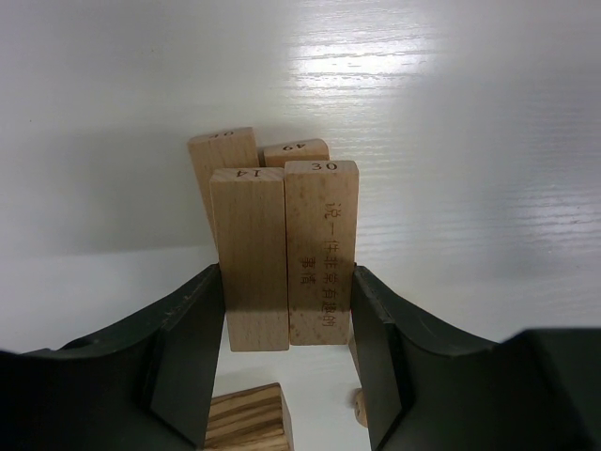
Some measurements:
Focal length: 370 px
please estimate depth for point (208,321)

11.6 centimeters

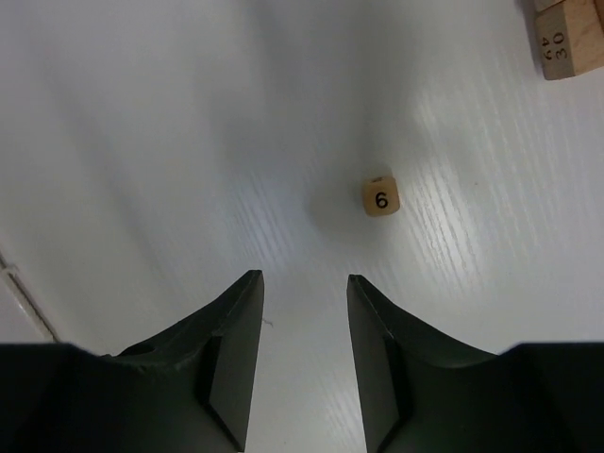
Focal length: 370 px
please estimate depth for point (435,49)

15.2 centimeters

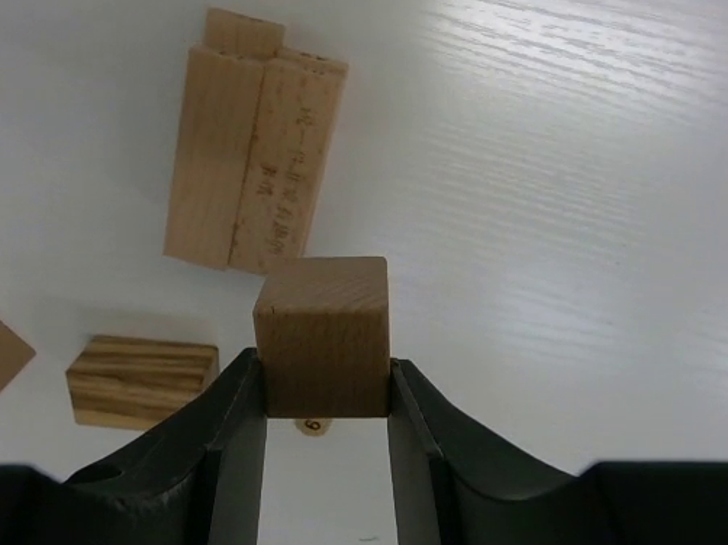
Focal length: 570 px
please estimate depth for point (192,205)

20.0 centimeters

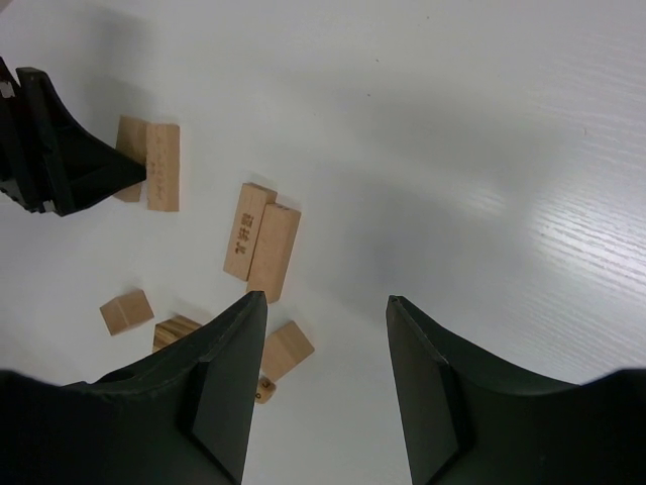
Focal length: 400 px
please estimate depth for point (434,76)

25.5 centimeters

